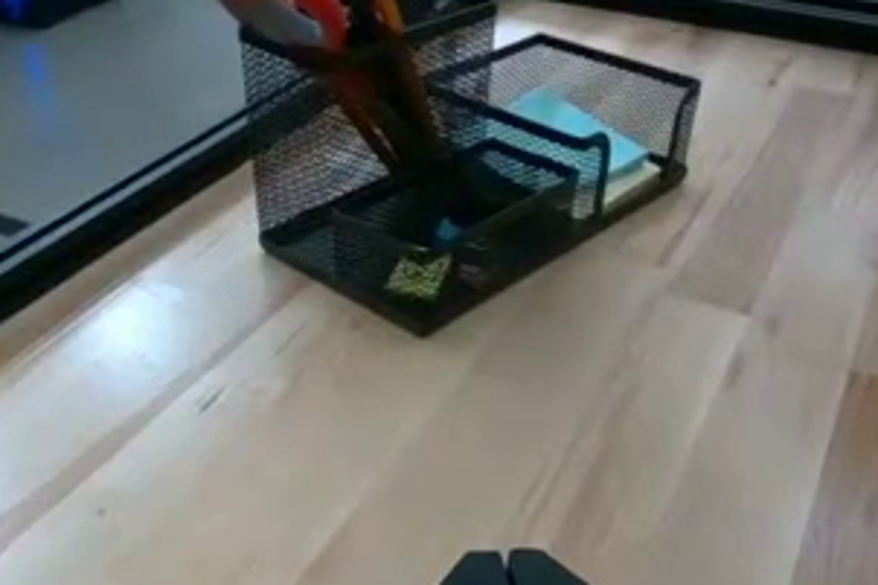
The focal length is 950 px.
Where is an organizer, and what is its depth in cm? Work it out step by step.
Position in the image: (341, 211)
Endpoints: (247, 86), (605, 225)
Span in the image = √((605 - 247)² + (225 - 86)²) = 384 px
True span ≈ 17.5 cm
Depth = focal length · true span / span in the image = 950 · 17.5 / 384 = 43.3 cm
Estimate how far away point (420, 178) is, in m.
0.435
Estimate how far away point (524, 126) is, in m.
0.422
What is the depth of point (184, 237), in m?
0.442
